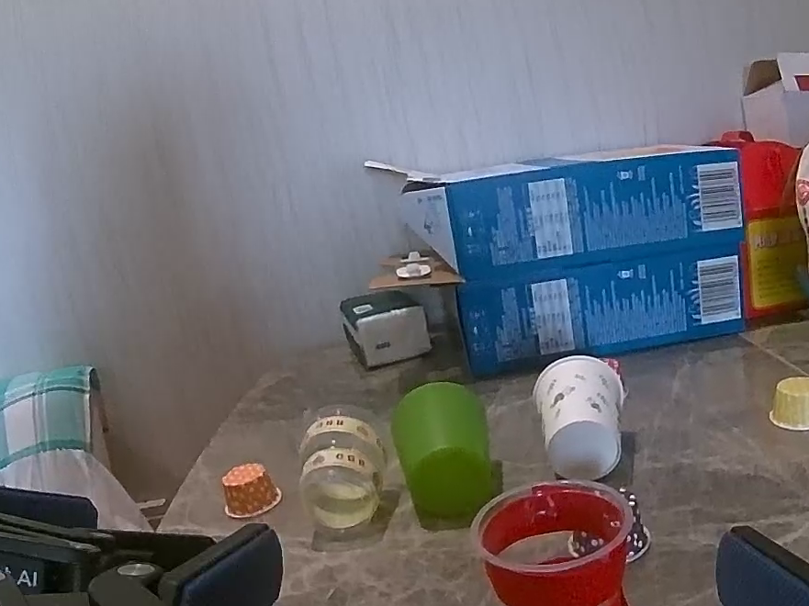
- Please work out how wide the green cup at column 440, row 425 is. Round it. Write numbers in words.
- six centimetres
- Please, the length of the green cup at column 440, row 425? Round it. Write numbers in words.
- ten centimetres
- How far are the green cup at column 440, row 425 and the white cup at column 578, row 392 from each other? Round it. Write numbers in words.
- ten centimetres
- If I'm looking through this camera, how far away is the green cup at column 440, row 425? Round it. Write numbers in words.
- forty-five centimetres
- Can you tell me whether the red plastic cup at column 562, row 600 or the white cup at column 578, row 392 is closer to the camera?
- the red plastic cup
